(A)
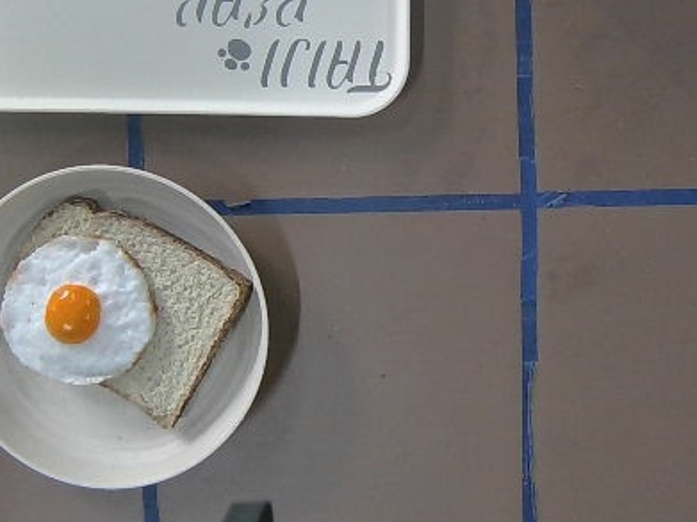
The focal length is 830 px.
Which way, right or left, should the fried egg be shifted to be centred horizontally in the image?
right
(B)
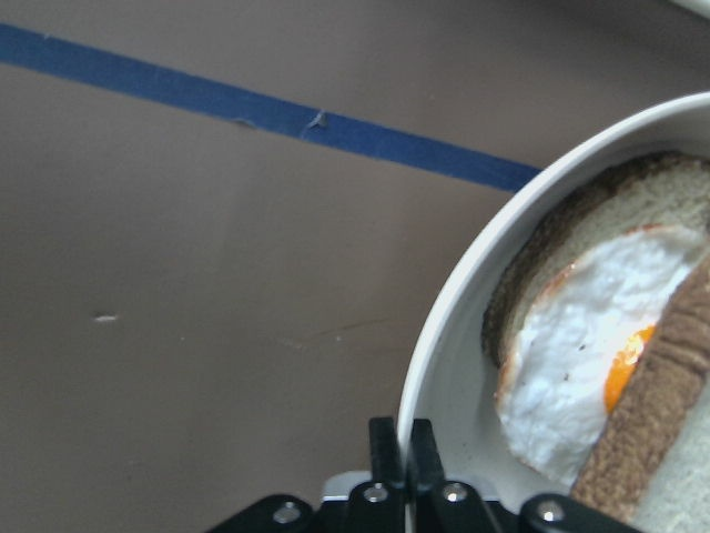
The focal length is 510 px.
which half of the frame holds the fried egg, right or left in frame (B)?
right
